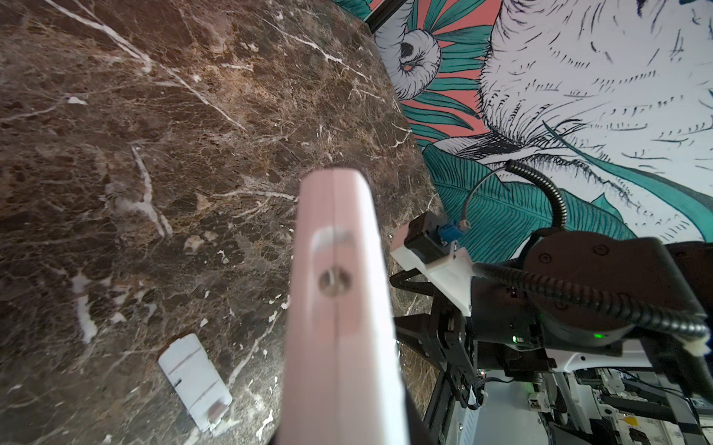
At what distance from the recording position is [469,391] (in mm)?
453

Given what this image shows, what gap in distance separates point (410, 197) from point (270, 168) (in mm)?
349

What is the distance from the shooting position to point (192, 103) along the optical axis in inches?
9.51

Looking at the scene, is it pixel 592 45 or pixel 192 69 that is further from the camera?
pixel 592 45

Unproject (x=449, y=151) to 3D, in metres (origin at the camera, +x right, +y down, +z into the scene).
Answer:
(0.290, -0.171, 0.718)

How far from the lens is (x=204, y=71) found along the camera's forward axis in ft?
0.861

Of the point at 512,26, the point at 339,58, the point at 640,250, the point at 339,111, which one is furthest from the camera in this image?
the point at 512,26

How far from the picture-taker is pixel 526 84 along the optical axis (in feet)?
1.932

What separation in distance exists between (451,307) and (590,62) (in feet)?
2.057

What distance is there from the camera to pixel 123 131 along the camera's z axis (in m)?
0.194

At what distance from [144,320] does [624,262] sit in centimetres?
30.1

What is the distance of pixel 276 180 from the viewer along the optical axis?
0.289m

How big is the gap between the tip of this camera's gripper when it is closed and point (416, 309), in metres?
0.371

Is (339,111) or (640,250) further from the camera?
(339,111)

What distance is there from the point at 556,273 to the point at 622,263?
0.100 feet

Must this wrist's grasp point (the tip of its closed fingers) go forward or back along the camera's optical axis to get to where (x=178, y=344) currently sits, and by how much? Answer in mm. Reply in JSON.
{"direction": "forward", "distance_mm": 83}

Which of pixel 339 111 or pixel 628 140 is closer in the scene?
pixel 339 111

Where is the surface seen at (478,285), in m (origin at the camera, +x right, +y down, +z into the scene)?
(0.124, 0.063, 0.238)

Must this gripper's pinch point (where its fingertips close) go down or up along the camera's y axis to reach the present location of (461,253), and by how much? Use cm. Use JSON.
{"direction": "up", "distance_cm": 2.0}

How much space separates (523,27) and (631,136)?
31.4 centimetres

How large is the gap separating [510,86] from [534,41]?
0.090 meters

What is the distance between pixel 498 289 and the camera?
22.9 cm

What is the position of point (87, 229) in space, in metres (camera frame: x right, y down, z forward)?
(-0.171, 0.009, 0.163)

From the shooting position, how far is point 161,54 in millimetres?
234

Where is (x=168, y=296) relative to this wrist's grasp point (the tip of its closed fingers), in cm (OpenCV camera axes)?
(-13.2, 0.6, 9.0)

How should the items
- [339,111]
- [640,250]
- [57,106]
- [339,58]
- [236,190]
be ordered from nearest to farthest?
[640,250]
[57,106]
[236,190]
[339,111]
[339,58]

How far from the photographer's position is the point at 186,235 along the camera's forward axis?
0.205 metres
